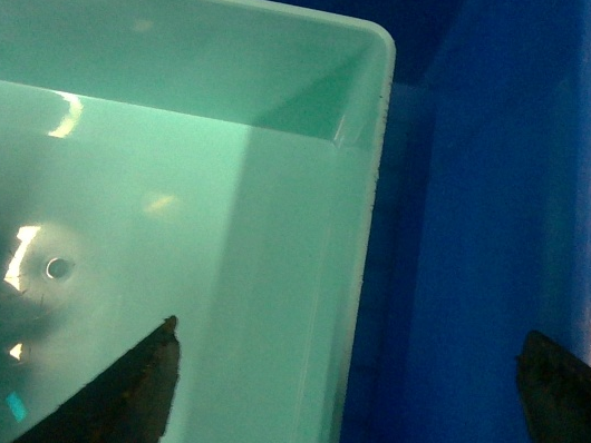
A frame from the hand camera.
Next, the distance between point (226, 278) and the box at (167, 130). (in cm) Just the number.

8.9

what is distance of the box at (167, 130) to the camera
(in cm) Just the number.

25.1

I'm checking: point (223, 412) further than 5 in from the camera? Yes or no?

yes

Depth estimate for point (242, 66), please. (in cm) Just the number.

19.4

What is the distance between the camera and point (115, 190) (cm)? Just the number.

24.3

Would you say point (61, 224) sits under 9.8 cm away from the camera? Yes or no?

no

